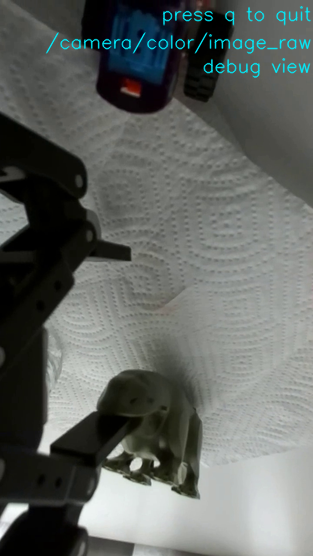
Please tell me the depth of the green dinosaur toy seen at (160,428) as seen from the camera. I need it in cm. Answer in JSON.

{"result_cm": 17.1}

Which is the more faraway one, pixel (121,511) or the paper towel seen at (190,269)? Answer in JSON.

{"result": "pixel (121,511)"}

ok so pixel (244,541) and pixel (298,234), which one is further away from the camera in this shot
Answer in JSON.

{"result": "pixel (244,541)"}

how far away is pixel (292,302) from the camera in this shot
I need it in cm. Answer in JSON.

{"result_cm": 16.8}

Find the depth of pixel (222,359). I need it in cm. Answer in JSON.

{"result_cm": 20.5}

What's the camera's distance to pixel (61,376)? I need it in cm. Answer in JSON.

{"result_cm": 24.7}

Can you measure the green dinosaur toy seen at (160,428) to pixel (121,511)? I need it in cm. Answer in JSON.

{"result_cm": 26.1}

